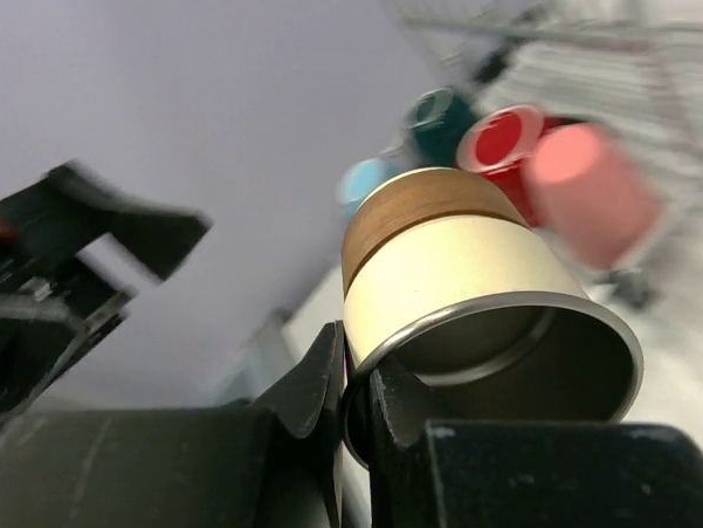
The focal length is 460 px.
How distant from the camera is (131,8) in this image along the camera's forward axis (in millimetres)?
507

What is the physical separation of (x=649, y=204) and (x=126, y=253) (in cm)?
37.4

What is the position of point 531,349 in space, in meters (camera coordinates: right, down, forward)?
(0.063, 0.030, 0.158)

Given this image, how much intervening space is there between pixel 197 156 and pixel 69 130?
0.14 meters

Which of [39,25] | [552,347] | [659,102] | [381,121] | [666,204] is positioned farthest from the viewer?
[381,121]

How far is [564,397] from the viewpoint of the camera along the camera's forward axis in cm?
14.4

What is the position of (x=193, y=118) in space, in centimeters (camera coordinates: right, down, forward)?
(-19.9, -18.3, 58.3)

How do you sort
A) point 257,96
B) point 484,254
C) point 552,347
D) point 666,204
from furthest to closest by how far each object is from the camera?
point 257,96 > point 666,204 > point 552,347 > point 484,254

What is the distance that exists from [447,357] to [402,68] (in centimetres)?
58.6

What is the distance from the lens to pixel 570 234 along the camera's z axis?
35.0 cm

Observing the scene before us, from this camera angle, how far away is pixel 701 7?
1.532 ft

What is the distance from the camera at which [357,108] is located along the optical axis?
65.8cm

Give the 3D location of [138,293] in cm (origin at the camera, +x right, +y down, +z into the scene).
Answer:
(-30.8, 4.2, 66.7)

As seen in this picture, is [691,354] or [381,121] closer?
[691,354]

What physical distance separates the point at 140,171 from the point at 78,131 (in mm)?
80

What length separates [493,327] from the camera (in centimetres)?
15.7

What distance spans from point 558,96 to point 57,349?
1.867 feet

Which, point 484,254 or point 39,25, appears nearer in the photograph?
point 484,254

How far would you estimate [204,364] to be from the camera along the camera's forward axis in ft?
2.54

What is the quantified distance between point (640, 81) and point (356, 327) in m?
0.51

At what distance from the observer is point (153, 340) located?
716mm

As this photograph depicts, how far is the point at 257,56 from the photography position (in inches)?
22.71

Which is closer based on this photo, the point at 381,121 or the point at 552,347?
the point at 552,347
